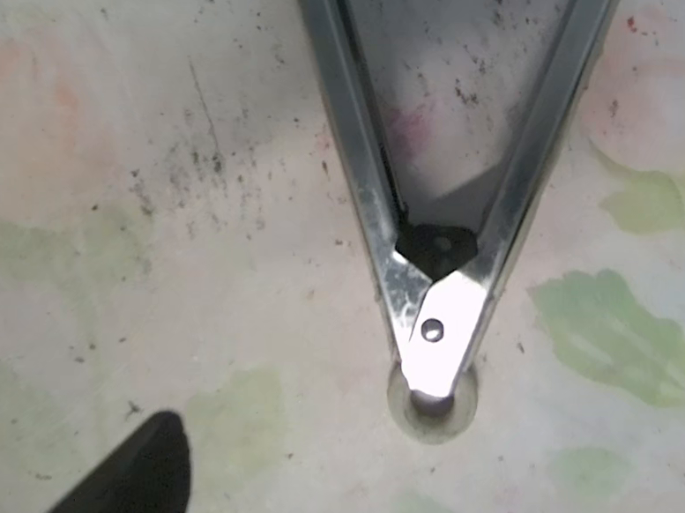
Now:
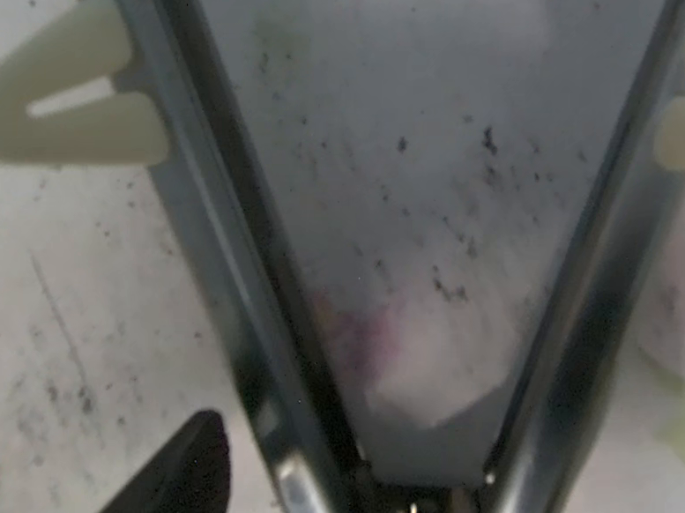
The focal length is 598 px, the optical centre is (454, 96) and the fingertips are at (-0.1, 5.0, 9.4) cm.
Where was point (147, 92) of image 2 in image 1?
out of view
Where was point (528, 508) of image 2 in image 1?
[508, 214]
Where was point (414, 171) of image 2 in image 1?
[447, 13]
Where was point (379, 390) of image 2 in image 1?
[415, 164]
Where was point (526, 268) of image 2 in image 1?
[517, 83]
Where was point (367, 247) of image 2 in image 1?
[412, 64]
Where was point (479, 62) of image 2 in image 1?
out of view
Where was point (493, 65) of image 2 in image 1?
out of view
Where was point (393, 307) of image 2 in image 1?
[428, 106]
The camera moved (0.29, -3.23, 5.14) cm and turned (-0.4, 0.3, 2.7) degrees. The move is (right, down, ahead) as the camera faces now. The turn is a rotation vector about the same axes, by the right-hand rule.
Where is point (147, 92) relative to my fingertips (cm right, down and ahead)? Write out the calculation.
Same point in image 1: out of view, so can't triangulate
Estimated depth ≈ 7.6 cm
Right of the camera = (x − centre x) × depth ÷ focal length = (147 − 454) × 7.6 ÷ 598 = -3.9 cm
Down from the camera = (y − centre y) × depth ÷ focal length = (92 − 96) × 7.6 ÷ 598 = -0.1 cm
From the fingertips = (right, down, depth) − fingertips = (-3.9, -0.1, 7.6) − (-0.1, 5.0, 9.4) = (-3.8, -5.1, -1.8) cm
Would closing now pinch that exact spot? no
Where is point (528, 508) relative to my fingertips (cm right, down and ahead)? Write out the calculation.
Same point in image 1: (508, 214)
Lens distortion: small
With the camera's turn undone = (508, 214) rotated by (0.4, -0.3, -2.7) degrees = (510, 207)
Parallax in y = 207 − 508 = -301 px
Pixels from centre = 207 − 96 = 111 px
Depth = (focal length × move down − pixels from centre × move ahead) ÷ parallax = (598 × (-3.23) − 111 × 5.14) ÷ (-301) = (-1931.54 − 570.54) ÷ (-301) = -2502.08 ÷ (-301) = 8.3 cm
Right of the camera ≈ 1.0 cm
Down from the camera ≈ 5.4 cm
From the fingertips = (right, down, depth) − fingertips = (1.0, 5.4, 8.3) − (-0.1, 5.0, 9.4) = (1.1, 0.4, -1.1) cm
Would closing now pinch that exact spot? yes
